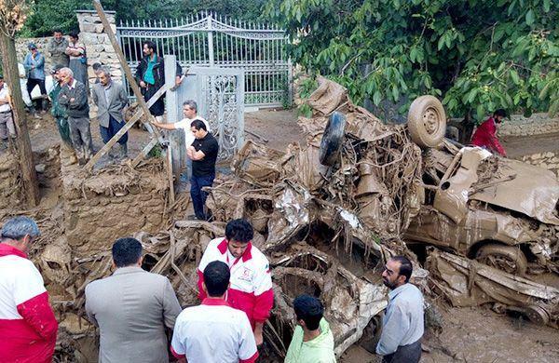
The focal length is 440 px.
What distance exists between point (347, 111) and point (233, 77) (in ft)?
9.99

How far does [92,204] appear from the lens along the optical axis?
275 inches

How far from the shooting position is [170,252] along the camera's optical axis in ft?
14.5

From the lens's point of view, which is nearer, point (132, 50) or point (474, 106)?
point (474, 106)

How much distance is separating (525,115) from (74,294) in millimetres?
6954

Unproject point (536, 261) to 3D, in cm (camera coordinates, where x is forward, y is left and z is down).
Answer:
(589, -345, 107)

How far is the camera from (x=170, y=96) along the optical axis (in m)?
7.48

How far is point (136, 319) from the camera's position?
2873 millimetres

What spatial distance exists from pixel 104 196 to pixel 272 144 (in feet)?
15.1

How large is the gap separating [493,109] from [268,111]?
841 cm

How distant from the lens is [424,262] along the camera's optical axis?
20.4 ft

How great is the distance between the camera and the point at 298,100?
1429 centimetres

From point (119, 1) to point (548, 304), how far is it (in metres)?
13.5

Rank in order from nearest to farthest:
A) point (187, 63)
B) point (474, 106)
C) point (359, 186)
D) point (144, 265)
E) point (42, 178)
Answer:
point (144, 265), point (359, 186), point (474, 106), point (42, 178), point (187, 63)

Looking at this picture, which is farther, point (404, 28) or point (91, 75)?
point (91, 75)

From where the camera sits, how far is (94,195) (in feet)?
22.9

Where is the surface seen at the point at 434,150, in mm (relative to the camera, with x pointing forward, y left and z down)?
(6758, -2392, -481)

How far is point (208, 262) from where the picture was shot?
337 cm

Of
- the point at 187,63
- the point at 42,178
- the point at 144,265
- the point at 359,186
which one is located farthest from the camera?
the point at 187,63

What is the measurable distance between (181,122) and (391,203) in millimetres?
3251

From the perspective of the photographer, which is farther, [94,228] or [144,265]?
[94,228]

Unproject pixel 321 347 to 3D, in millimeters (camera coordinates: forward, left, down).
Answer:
(2771, -268, 1052)

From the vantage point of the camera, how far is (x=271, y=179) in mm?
5820
